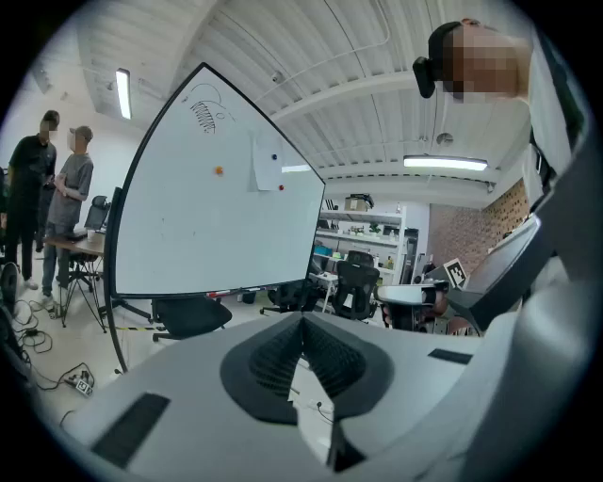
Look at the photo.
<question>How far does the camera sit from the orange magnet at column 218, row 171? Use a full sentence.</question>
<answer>In this image, the depth of the orange magnet at column 218, row 171 is roughly 19.4 inches.</answer>
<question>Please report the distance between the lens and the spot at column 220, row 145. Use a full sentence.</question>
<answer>From the lens, the spot at column 220, row 145 is about 18.5 inches away.</answer>
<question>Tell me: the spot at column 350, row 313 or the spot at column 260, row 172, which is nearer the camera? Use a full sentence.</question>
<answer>The nearer to the camera, of the spot at column 350, row 313 and the spot at column 260, row 172, is the spot at column 260, row 172.</answer>
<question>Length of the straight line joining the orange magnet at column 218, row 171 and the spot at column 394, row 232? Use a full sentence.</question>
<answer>The orange magnet at column 218, row 171 and the spot at column 394, row 232 sit about 105.7 inches from each other.</answer>
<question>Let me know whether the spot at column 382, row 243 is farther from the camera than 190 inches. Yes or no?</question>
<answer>No</answer>
